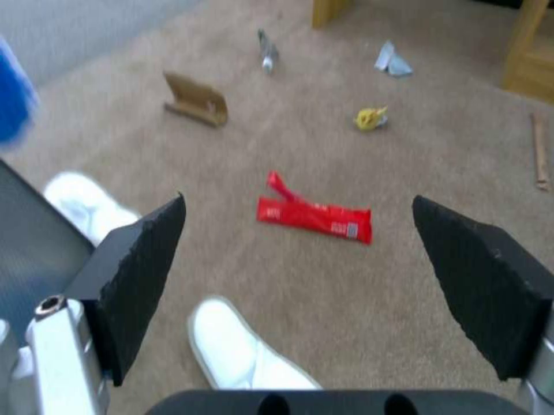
1. The surface at column 232, row 170 or the surface at column 439, row 44: which one is nearer the camera?
the surface at column 232, row 170
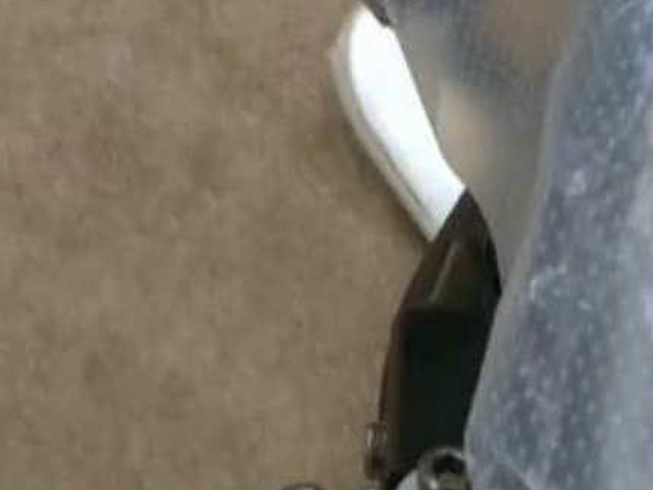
2. The surface at column 268, row 50 or the surface at column 111, row 366: which one is nearer the camera?
the surface at column 111, row 366
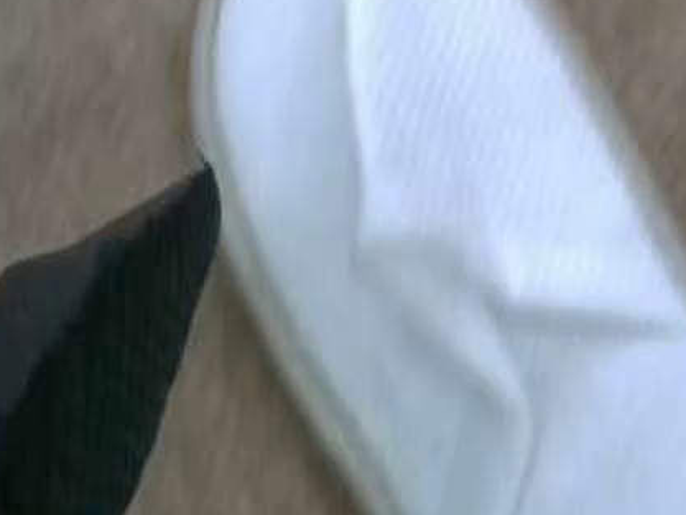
3. The surface at column 479, row 400 or the surface at column 221, row 84: which one is nearer the camera?
the surface at column 479, row 400
